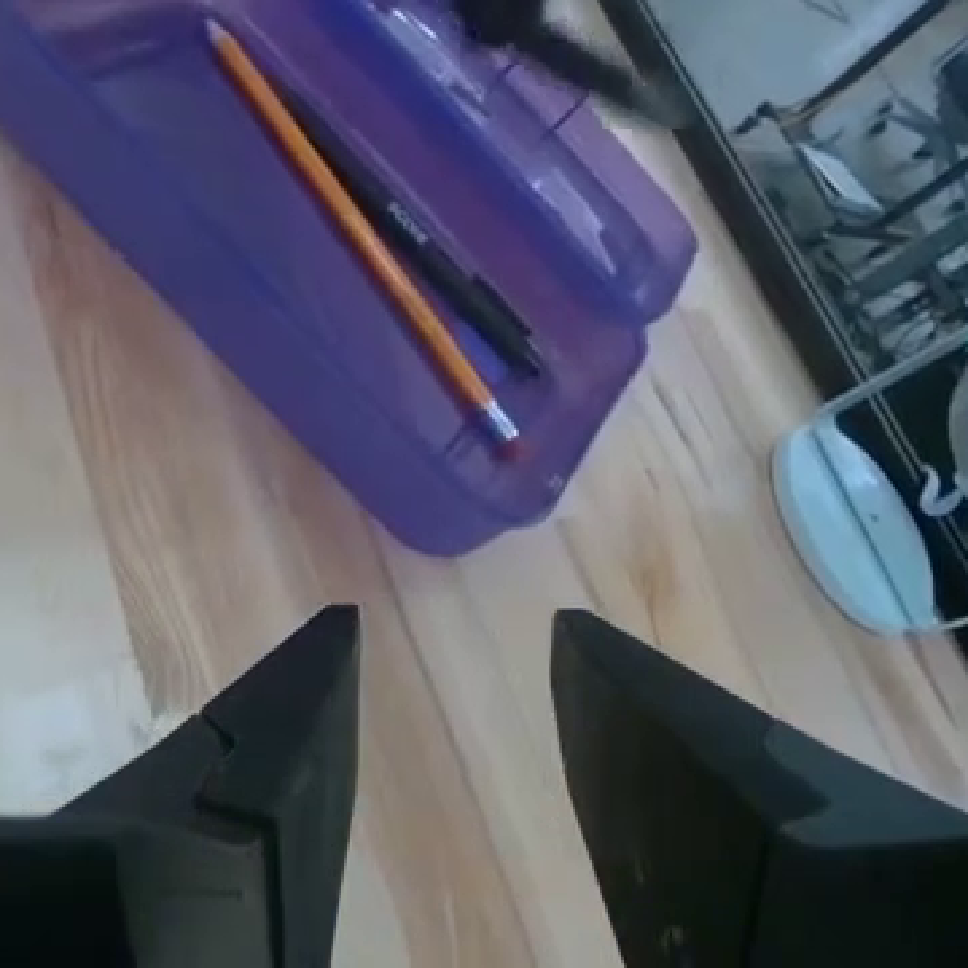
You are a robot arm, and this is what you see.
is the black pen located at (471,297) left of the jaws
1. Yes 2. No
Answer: 2.
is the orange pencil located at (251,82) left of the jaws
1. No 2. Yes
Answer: 2.
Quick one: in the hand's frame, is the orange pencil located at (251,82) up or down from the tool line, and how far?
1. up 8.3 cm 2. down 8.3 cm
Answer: 1.
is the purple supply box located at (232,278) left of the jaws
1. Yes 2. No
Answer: 1.
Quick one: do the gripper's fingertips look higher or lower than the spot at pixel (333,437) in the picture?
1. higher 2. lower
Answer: 2.
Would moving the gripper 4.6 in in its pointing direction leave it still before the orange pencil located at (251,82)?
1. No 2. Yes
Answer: 2.
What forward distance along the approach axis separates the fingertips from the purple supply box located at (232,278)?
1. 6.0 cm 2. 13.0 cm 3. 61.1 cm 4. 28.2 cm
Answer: 2.
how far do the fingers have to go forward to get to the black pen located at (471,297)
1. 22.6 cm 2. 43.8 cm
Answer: 1.
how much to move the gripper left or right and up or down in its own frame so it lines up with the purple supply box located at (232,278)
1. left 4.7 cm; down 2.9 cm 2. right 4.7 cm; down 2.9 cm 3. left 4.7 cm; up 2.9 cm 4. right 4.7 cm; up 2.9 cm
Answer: 3.
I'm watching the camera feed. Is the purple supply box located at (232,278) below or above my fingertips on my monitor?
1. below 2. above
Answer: 2.
